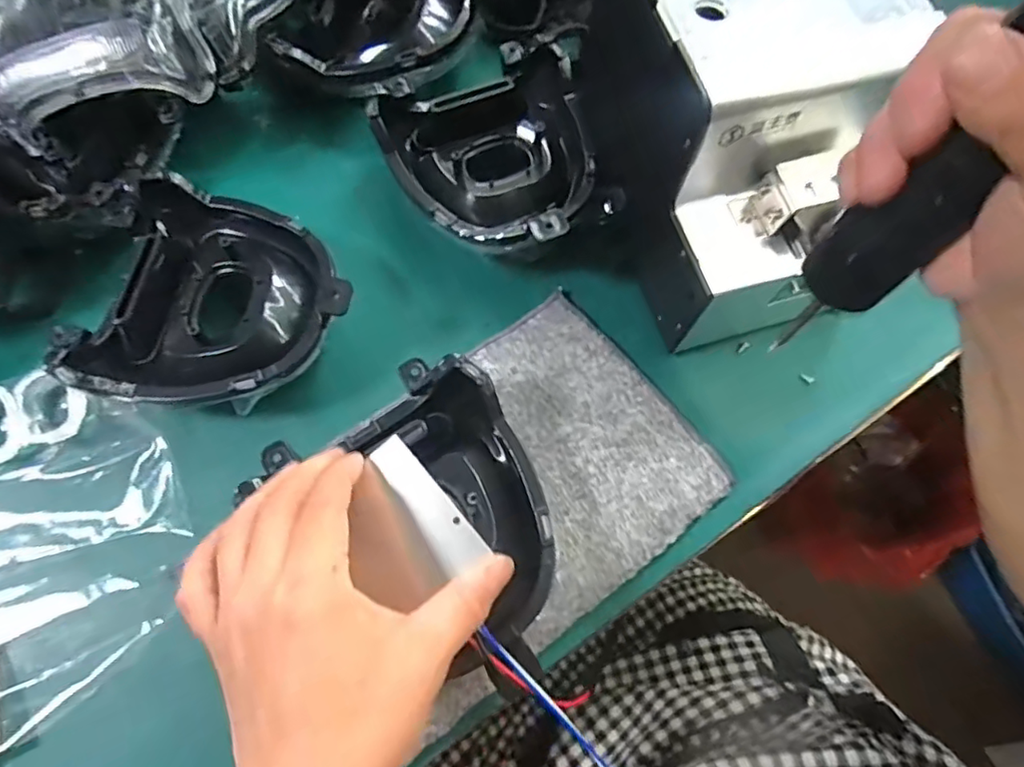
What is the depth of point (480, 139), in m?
0.339
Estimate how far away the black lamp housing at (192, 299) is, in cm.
33.0
